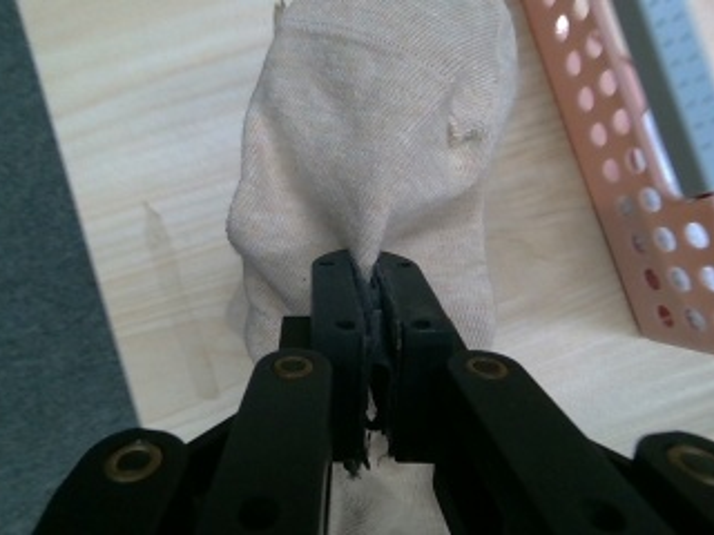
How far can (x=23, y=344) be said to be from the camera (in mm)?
799

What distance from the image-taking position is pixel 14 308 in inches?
31.51

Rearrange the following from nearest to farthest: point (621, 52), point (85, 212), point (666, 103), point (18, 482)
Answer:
point (666, 103), point (621, 52), point (85, 212), point (18, 482)

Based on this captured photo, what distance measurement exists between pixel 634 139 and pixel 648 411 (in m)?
0.12

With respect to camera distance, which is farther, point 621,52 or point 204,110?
point 204,110

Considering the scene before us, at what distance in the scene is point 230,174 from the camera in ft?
0.69

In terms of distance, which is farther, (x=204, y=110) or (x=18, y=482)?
(x=18, y=482)

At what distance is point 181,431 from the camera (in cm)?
20.6

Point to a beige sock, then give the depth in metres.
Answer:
(382, 146), 0.102 metres

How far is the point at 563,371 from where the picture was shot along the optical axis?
0.22 m

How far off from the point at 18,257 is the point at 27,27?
0.75m

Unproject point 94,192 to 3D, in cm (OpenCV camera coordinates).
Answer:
(-11.7, -3.3, 20.7)

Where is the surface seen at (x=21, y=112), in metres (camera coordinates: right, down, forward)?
(-0.599, -0.277, 0.815)

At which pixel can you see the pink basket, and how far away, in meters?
[674, 212], 0.172 meters

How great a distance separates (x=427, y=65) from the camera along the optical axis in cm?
10.3

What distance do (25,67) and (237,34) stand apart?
2.783 ft

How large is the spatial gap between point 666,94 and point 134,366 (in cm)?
21.4

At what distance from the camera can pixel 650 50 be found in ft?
0.46

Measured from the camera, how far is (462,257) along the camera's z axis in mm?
131
